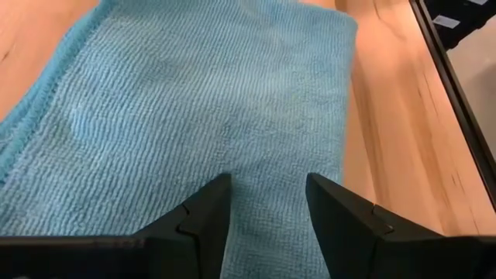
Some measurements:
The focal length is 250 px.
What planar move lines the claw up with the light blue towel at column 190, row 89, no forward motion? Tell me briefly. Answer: That's 0.041 metres to the left and 0.037 metres up.
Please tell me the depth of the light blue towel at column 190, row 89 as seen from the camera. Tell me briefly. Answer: Maybe 0.129 metres.
